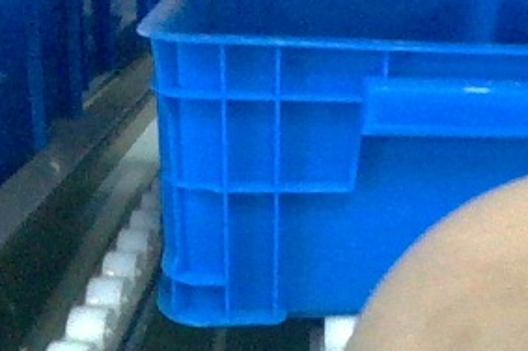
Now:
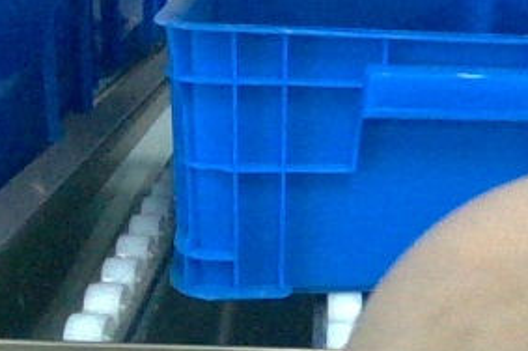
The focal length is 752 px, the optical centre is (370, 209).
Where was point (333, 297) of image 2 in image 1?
[330, 322]
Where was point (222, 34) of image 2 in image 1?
[209, 46]
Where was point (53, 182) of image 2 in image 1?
[35, 196]
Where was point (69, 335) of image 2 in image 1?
out of view
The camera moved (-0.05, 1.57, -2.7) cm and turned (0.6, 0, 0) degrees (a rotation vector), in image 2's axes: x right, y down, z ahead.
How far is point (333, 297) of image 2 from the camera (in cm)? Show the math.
Same point in image 1: (330, 322)
Lens distortion: small
Without the rotation = (330, 322) rotated by (-0.6, 0, 0) degrees = (330, 330)
Shift in y = 330 - 297 = 33 px
Pixels from centre = 330 - 209 = 121 px
Depth = (focal length * move down - pixels from centre * move ahead) / shift = (752 * 1.57 - 121 * (-2.7)) / 33 = (1180.64 - (-326.7)) / 33 = 1507.34 / 33 = 45.7 cm
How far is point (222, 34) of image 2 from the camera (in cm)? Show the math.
Same point in image 1: (209, 46)
Lens distortion: small
Without the rotation = (209, 46) rotated by (-0.6, 0, 0) degrees = (209, 54)
Shift in y = 54 - 34 = 20 px
Pixels from centre = 54 - 209 = -155 px
Depth = (focal length * move down - pixels from centre * move ahead) / shift = (752 * 1.57 - (-155) * (-2.7)) / 20 = (1180.64 - 418.5) / 20 = 762.14 / 20 = 38.1 cm
